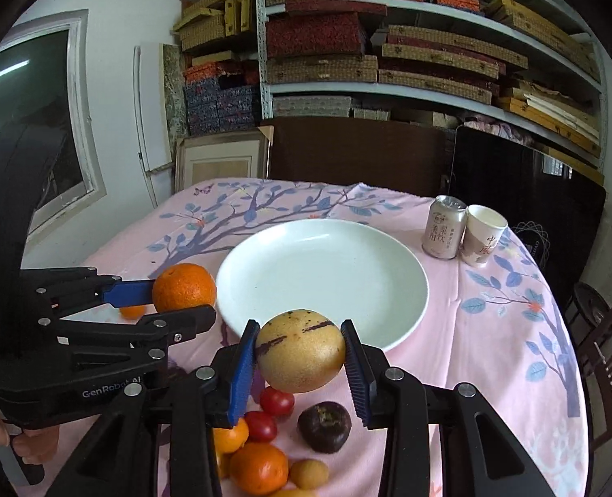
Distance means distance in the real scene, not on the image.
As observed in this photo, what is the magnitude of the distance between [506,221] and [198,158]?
4.755 ft

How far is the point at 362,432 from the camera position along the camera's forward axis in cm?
16.5

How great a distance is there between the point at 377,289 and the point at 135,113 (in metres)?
1.513

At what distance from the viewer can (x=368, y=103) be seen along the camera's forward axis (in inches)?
42.73

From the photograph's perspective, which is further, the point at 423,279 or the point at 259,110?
the point at 259,110

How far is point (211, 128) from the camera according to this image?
1.352 metres

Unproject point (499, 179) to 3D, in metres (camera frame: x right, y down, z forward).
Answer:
(0.815, -0.308, 0.790)

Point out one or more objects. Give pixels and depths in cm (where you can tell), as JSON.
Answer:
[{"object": "round table", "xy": [514, 352]}, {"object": "purple-streaked yellow melon", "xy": [299, 352], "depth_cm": 9.4}]

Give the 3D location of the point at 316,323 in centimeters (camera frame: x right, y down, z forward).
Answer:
(0.5, 3.2, 10.2)

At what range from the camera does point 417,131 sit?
0.934m

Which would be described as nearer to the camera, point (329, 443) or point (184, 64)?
point (329, 443)

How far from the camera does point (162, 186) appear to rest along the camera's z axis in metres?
1.366

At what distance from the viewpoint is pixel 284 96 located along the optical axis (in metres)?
1.116

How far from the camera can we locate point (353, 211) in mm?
493

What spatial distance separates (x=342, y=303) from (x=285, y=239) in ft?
0.469

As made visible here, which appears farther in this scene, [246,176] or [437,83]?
[246,176]

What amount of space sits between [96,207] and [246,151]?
873 mm

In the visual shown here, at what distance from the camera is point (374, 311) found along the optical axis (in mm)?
278
